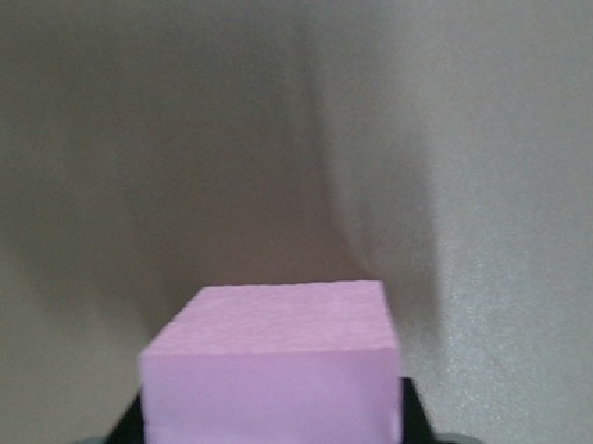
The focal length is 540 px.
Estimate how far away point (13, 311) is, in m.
0.181
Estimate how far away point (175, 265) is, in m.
0.176
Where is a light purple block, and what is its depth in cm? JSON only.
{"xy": [271, 380], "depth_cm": 11.7}
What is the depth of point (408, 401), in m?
0.137
